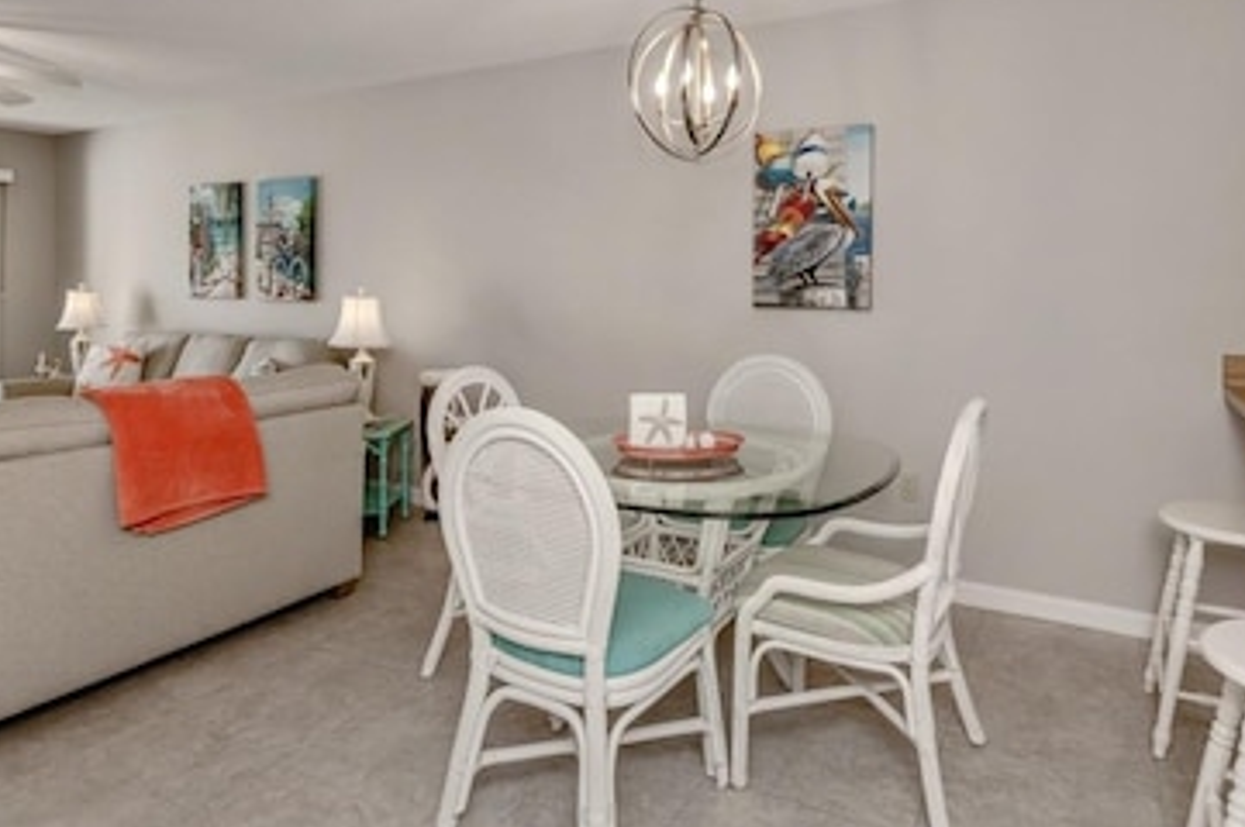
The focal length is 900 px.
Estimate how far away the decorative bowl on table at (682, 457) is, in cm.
244.5
